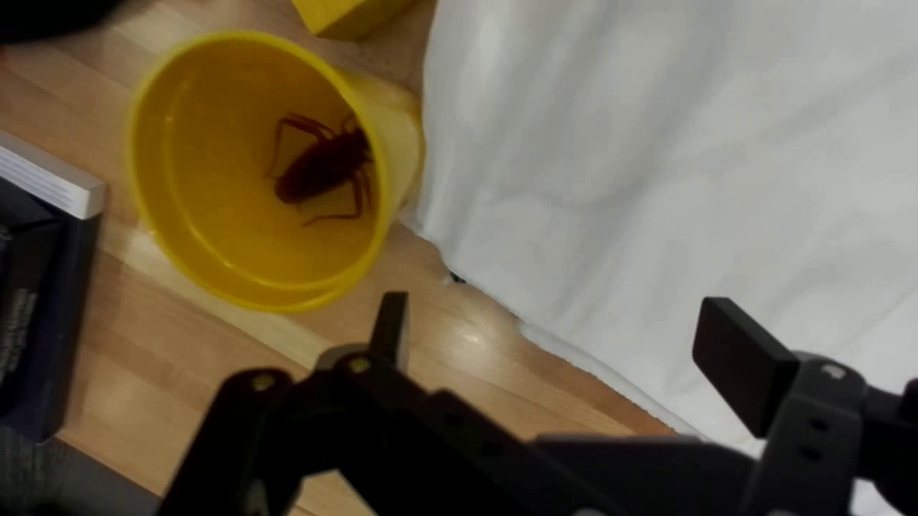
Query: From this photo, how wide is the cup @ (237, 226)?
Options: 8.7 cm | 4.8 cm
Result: 8.7 cm
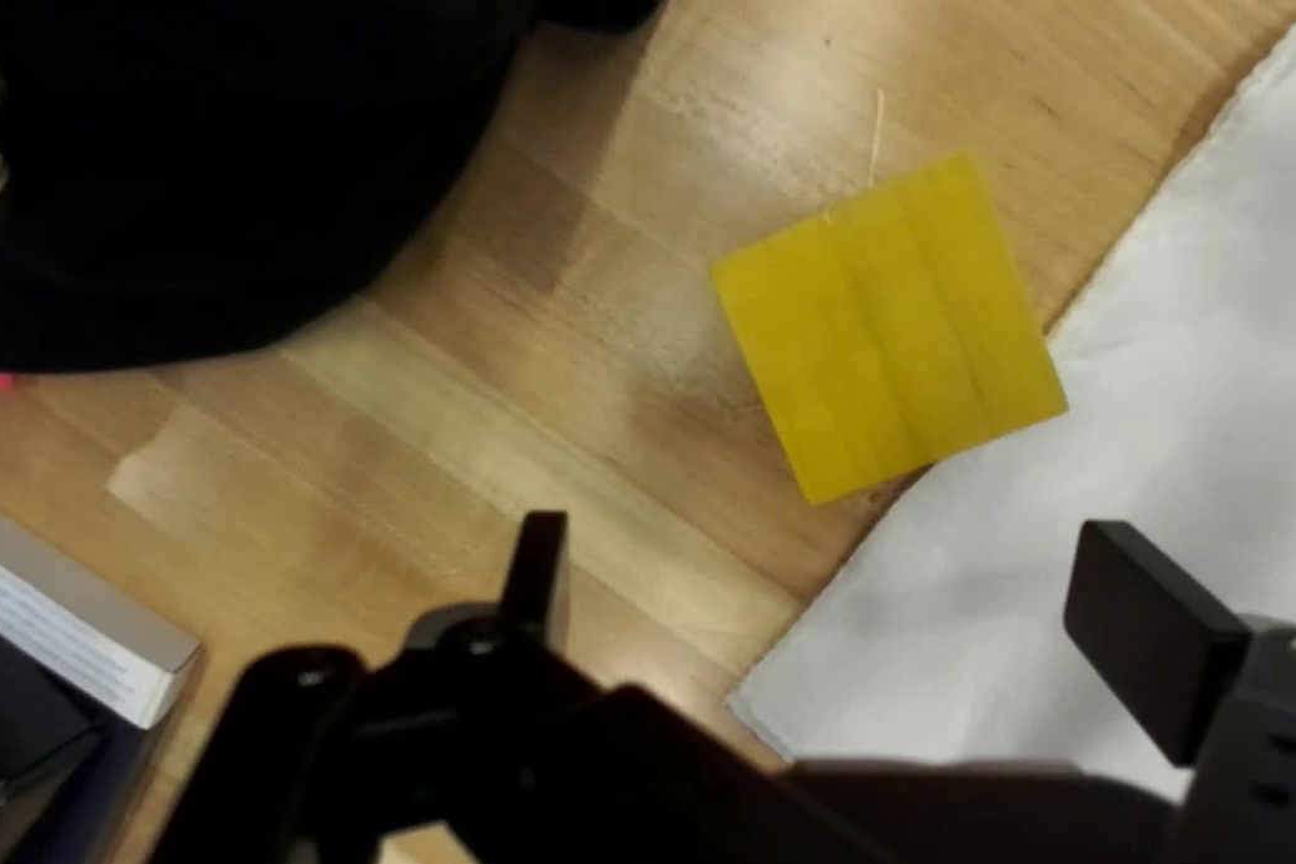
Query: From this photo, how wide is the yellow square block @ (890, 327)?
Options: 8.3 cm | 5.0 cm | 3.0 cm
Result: 5.0 cm
